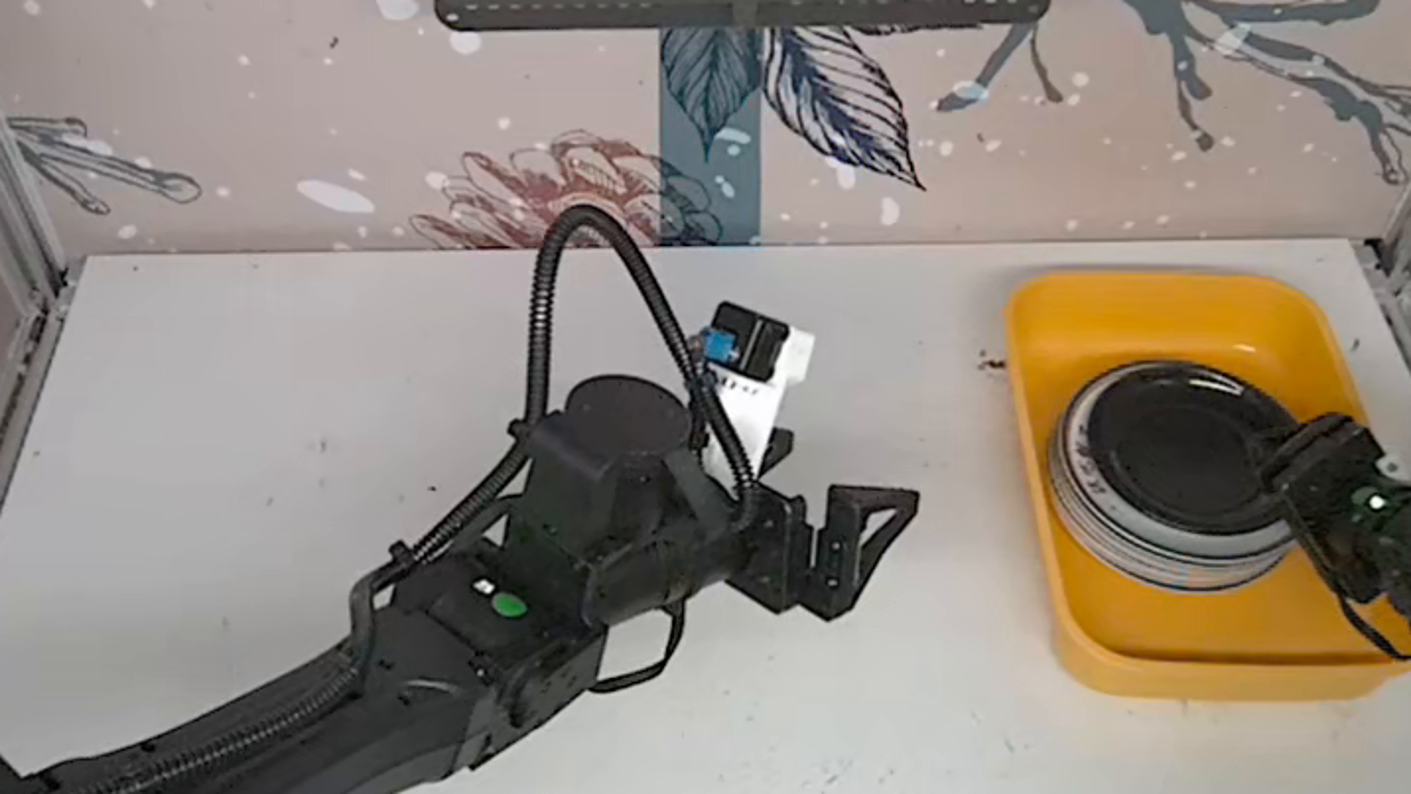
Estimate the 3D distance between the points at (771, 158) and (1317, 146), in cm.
45.5
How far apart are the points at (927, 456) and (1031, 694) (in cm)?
20.6
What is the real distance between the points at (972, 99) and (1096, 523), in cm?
37.3
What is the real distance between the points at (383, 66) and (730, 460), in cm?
58.7
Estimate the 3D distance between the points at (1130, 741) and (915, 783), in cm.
15.1
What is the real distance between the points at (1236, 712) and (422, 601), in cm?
62.2
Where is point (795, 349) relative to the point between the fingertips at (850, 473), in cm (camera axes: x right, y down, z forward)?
-3.9, -6.7, -8.5
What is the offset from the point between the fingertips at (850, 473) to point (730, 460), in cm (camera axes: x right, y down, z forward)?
-7.3, -1.4, -12.0
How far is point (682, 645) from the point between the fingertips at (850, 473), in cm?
14.3
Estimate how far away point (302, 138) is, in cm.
117.7
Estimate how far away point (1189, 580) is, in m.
0.99
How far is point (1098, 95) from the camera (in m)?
1.16
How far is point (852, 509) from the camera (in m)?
0.69
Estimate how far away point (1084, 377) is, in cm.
106.1
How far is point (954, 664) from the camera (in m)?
0.98
